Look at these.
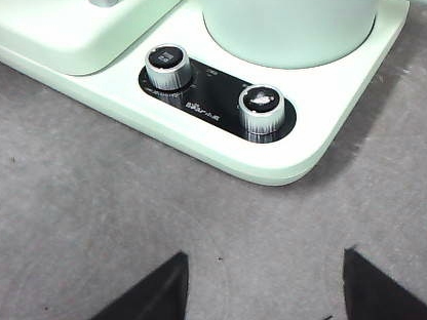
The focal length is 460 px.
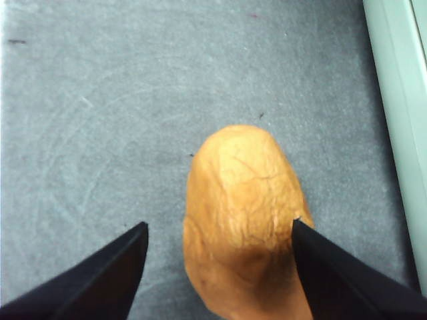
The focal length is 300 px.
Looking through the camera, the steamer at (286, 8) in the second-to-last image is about 33 centimetres away.
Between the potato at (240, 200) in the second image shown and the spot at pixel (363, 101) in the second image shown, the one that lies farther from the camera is the spot at pixel (363, 101) in the second image shown.
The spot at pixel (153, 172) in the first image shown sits 39 centimetres from the camera.
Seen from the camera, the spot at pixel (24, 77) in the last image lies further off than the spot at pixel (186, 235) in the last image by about 3 centimetres.
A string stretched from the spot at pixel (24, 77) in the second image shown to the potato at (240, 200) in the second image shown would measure 14 centimetres.
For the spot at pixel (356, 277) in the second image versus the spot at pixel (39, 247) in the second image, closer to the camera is the spot at pixel (356, 277) in the second image.
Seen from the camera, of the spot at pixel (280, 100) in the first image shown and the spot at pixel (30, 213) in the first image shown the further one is the spot at pixel (30, 213) in the first image shown.
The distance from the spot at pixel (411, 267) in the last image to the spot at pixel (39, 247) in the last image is 21 centimetres.
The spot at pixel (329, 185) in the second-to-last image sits 37 centimetres from the camera.
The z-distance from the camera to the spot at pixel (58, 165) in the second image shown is 16 centimetres.
